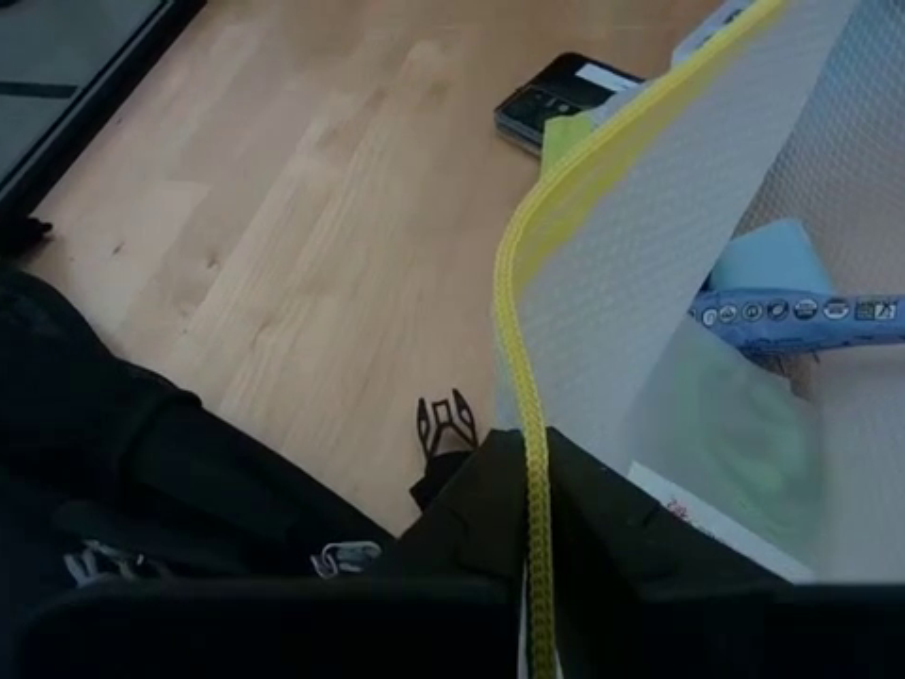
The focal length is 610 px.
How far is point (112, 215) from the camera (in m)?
0.39
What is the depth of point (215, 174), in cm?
39.5
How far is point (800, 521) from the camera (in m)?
0.20
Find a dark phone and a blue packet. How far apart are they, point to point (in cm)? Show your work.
Dark phone: at (577, 83), depth ≈ 36.1 cm
Blue packet: at (770, 321), depth ≈ 21.3 cm
Difference in the image plane ≈ 15.2 cm
Depth difference = 36.1 − 21.3 = 14.8 cm
Straight-line distance = √(difference in the image plane² + depth difference²) = √(15.2² + 14.8²) = 21.2 cm
